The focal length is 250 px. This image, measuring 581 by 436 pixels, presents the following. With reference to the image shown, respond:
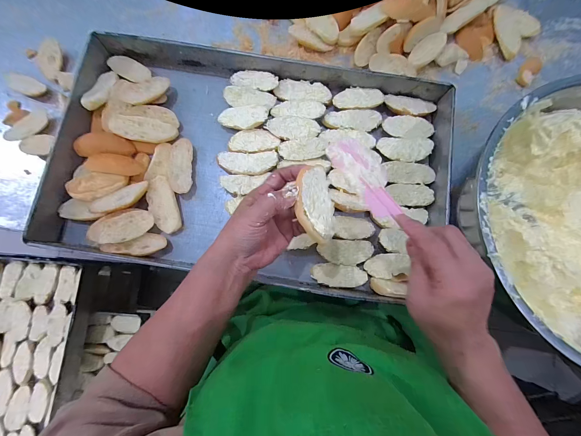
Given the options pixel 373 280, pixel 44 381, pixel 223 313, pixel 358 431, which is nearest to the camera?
pixel 358 431

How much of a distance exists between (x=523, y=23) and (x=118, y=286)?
1.141m

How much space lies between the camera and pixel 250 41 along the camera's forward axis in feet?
1.569

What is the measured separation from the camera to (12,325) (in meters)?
0.627

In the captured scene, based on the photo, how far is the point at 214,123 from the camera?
44.8cm

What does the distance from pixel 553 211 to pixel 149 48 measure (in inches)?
28.88

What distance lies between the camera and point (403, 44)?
1.509 ft

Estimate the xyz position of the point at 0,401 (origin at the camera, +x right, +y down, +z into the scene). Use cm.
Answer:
(-69.7, 44.2, 59.6)

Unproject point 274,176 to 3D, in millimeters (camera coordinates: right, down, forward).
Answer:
(-18, -48, 286)

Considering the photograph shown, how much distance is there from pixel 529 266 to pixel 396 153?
25.2 centimetres

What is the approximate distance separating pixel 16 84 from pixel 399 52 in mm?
711

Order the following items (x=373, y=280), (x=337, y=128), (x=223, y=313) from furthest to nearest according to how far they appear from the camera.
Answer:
(x=337, y=128)
(x=373, y=280)
(x=223, y=313)

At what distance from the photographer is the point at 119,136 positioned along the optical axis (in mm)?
408

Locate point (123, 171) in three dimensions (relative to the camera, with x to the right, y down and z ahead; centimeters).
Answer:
(-27.2, -7.5, 40.4)

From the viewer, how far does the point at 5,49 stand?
0.464 m

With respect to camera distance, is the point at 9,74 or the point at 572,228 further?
the point at 9,74

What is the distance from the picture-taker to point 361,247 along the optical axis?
1.290 feet

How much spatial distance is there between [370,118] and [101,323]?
0.815 metres

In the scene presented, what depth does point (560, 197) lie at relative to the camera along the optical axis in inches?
15.69

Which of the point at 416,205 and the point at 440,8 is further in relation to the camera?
the point at 440,8

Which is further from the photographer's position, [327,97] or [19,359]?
[19,359]

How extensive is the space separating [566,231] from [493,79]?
0.998 ft

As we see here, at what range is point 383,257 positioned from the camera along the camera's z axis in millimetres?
391
